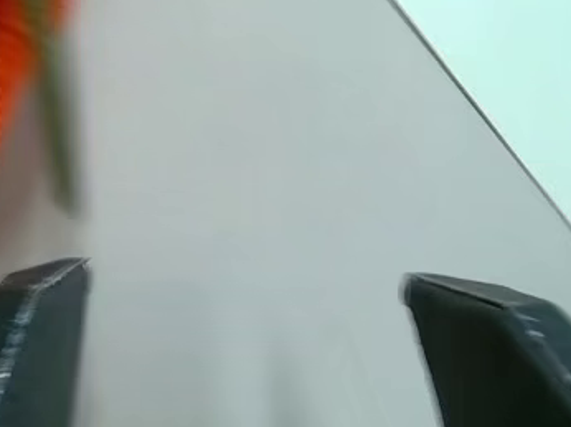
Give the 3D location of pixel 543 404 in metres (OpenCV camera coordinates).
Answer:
(0.026, 0.019, 0.068)

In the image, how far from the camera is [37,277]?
8.0 centimetres

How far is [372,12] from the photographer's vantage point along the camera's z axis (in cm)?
23.7

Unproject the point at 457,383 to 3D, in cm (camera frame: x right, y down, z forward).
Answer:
(2.2, 2.2, 8.7)

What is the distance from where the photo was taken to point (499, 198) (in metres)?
0.220

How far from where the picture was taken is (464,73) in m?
0.237

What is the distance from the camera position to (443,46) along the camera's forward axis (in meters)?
0.239

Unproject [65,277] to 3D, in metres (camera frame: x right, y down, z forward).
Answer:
(-0.029, 0.009, 0.084)

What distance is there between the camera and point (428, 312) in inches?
3.82

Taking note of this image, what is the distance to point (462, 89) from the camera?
0.766 feet

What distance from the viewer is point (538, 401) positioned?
69 millimetres

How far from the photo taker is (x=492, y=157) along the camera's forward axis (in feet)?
0.749
